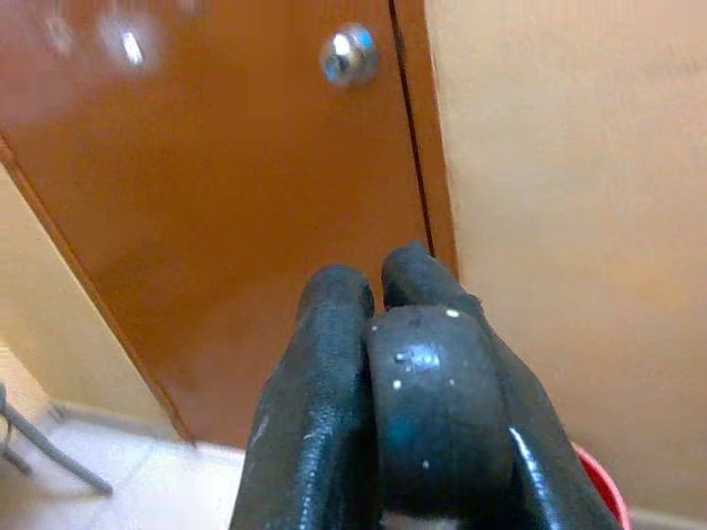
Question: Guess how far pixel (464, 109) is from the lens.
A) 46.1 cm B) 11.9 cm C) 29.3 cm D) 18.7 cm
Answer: A

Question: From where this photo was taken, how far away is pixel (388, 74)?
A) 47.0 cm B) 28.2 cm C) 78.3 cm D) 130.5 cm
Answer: A

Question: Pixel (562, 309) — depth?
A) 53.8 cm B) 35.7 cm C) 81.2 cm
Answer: A

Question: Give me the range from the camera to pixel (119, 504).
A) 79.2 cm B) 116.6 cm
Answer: B

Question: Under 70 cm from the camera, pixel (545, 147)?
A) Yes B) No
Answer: A

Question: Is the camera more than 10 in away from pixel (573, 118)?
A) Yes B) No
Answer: A

